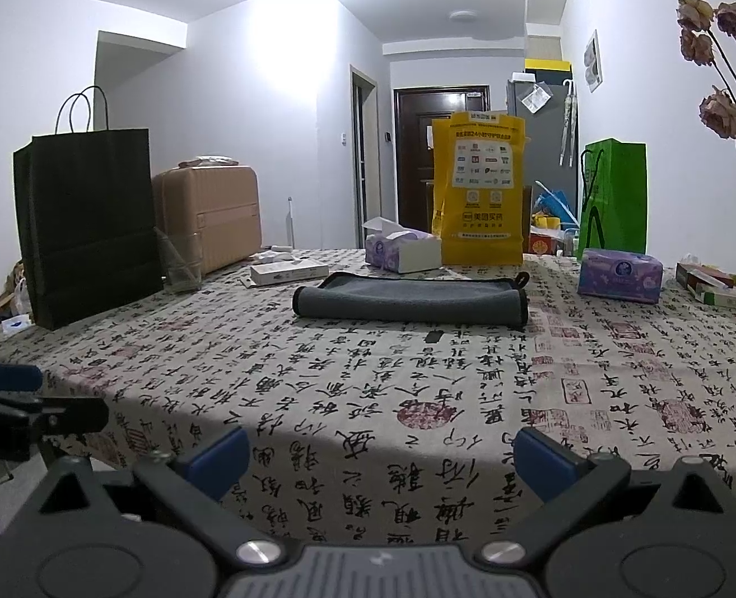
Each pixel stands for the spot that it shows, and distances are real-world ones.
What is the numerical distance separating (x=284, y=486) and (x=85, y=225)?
0.574 m

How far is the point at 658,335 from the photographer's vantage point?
1.352 ft

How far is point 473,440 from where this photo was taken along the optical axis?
0.261 meters

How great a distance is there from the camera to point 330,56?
3.145 metres

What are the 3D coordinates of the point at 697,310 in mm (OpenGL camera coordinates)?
(508, -7, -497)

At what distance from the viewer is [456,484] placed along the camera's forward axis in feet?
0.798

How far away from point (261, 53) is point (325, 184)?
129.9 cm

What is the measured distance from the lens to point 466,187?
2.496ft

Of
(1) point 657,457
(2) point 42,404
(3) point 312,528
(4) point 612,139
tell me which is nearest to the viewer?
(2) point 42,404

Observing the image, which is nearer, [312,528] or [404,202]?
[312,528]

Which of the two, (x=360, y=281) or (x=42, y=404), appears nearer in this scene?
(x=42, y=404)

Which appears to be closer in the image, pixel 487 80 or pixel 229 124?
pixel 229 124

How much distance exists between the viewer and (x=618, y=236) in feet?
2.234

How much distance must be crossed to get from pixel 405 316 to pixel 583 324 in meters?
0.224

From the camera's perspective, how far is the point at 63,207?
53.4 centimetres

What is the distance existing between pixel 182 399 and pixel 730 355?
0.578 meters

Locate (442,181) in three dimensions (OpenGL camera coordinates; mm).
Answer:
(155, 250, -845)

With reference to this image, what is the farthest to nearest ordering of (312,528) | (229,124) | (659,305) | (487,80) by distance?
1. (487,80)
2. (229,124)
3. (659,305)
4. (312,528)

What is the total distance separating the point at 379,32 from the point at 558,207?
118.00 inches

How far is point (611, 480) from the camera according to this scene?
6.9cm

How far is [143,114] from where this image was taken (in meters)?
3.405

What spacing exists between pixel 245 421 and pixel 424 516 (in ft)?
0.489

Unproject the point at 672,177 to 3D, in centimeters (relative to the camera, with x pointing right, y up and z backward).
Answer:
(104.8, 44.7, -111.9)
